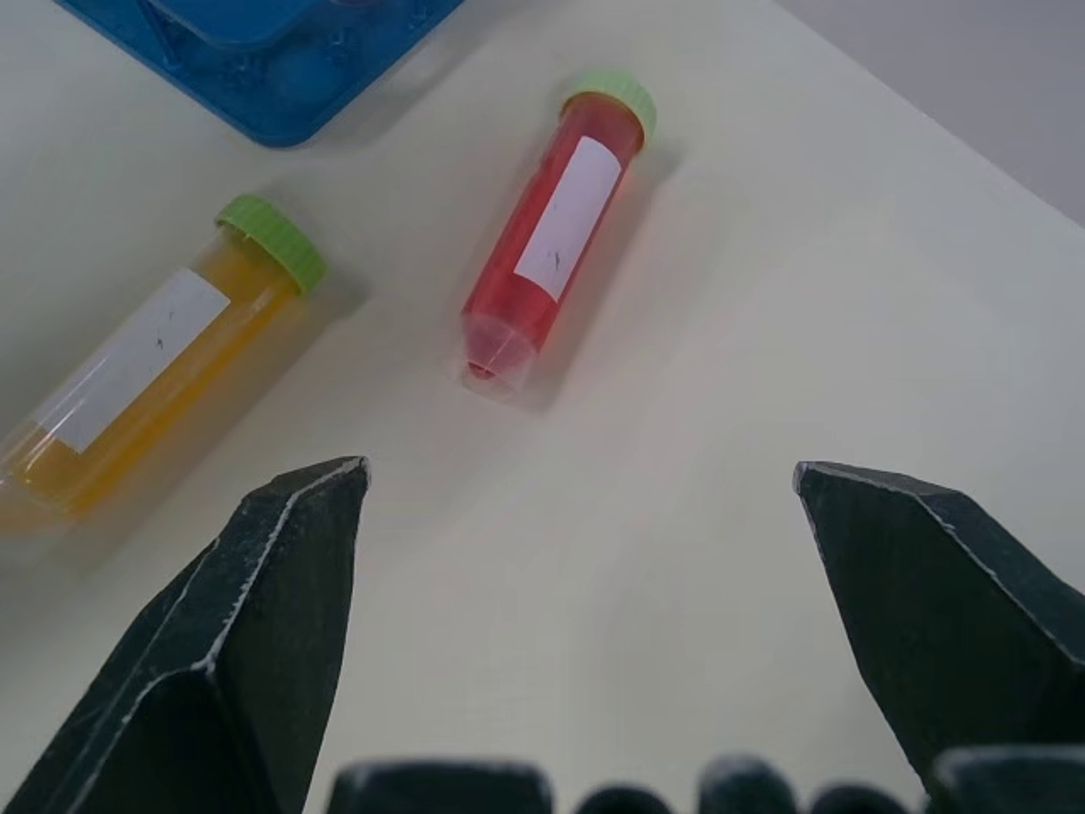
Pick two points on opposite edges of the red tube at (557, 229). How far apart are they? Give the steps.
Real size ≈ 2.7 cm
Edges: (516, 209), (587, 245)
Size in pixels = √((587 - 516)² + (245 - 209)²) = 80 px
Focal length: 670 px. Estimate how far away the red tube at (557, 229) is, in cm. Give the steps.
Distance = focal length · real size / size in pixels = 670 · 2.7 / 80 = 22.6 cm
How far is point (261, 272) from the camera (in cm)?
20.6
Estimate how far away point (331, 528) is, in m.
0.083
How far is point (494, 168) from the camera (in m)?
0.252
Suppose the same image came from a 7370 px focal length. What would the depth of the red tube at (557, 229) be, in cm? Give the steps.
Distance = focal length · real size / size in pixels = 7370 · 2.7 / 80 = 248.7 cm
